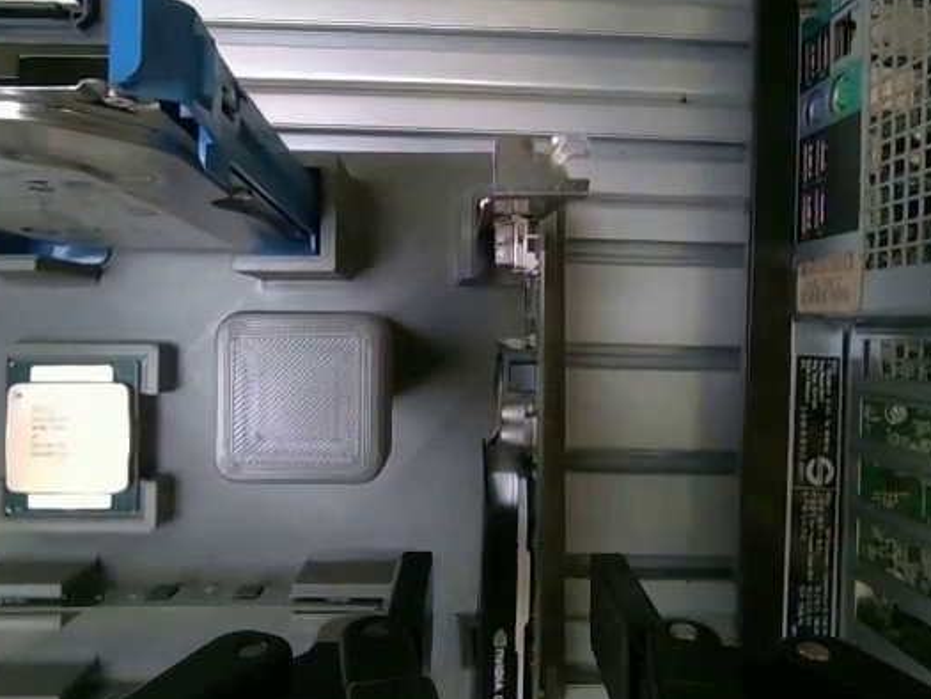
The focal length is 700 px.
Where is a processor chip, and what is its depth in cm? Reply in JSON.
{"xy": [66, 428], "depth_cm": 23.1}
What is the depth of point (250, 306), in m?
0.250
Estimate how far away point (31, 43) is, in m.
0.104
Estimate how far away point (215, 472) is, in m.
0.247
